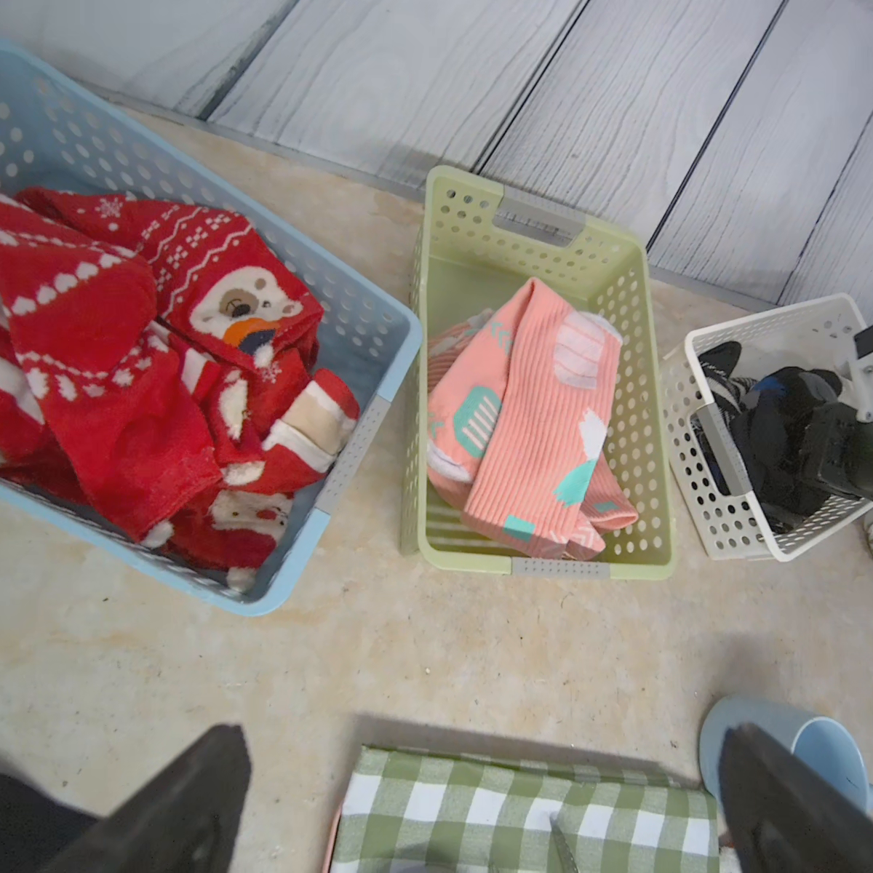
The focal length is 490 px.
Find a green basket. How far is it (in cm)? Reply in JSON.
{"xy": [498, 238], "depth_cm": 43.9}
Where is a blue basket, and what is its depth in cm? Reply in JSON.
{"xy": [18, 125], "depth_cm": 31.2}
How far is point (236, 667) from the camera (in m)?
0.317
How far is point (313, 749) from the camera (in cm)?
32.2
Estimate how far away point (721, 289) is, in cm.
62.3
